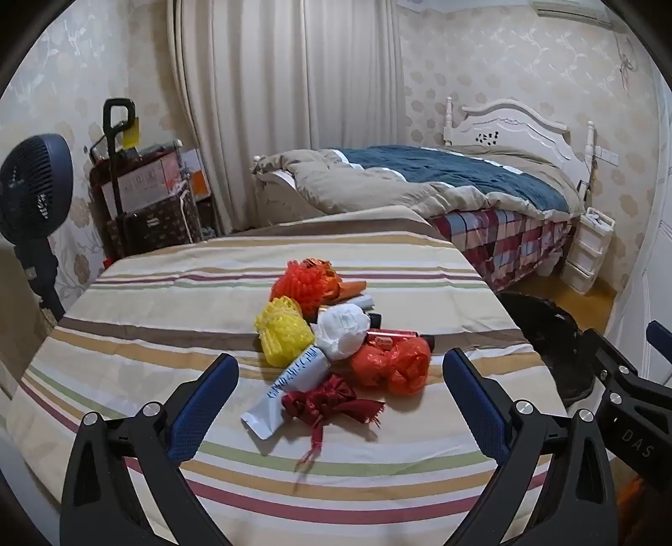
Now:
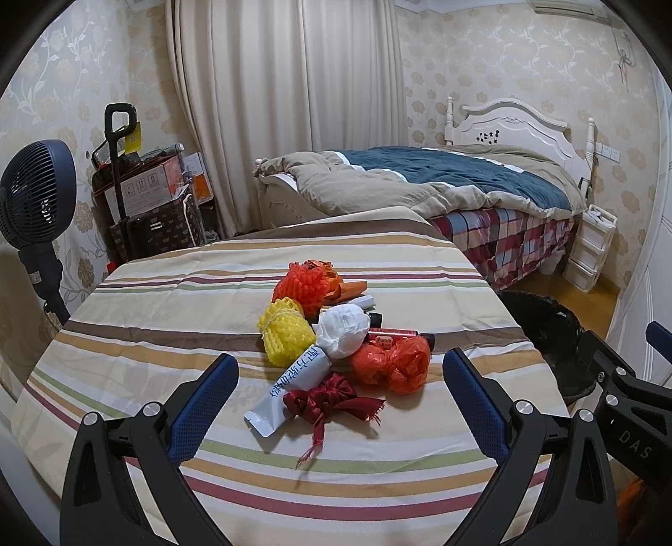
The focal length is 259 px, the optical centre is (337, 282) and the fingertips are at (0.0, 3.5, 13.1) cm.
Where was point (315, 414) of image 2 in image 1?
[313, 416]
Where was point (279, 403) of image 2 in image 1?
[277, 405]
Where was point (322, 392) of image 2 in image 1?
[321, 394]
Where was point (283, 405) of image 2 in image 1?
[281, 407]
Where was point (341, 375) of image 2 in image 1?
[340, 376]
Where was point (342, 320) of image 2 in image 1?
[342, 320]
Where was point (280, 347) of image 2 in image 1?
[278, 348]
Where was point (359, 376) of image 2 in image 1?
[358, 377]
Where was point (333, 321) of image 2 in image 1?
[332, 321]
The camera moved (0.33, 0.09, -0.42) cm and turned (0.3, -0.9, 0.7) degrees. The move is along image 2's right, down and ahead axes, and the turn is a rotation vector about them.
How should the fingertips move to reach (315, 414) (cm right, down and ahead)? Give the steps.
Same point in image 1: (313, 416)
Lens distortion: too large to triangulate
Depth ≈ 18.7 cm
Right of the camera ≈ -1.8 cm
Down from the camera ≈ 10.6 cm
From the fingertips = (right, down, depth) − fingertips = (-1.8, 10.6, 18.7) − (0.0, 3.5, 13.1) = (-1.8, 7.1, 5.6) cm
Between the fingers? no
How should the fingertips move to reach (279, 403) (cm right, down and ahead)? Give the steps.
Same point in image 1: (277, 405)
Lens distortion: too large to triangulate
Depth ≈ 18.9 cm
Right of the camera ≈ -4.7 cm
Down from the camera ≈ 9.8 cm
From the fingertips = (right, down, depth) − fingertips = (-4.7, 9.8, 18.9) − (0.0, 3.5, 13.1) = (-4.7, 6.3, 5.8) cm
Between the fingers? no
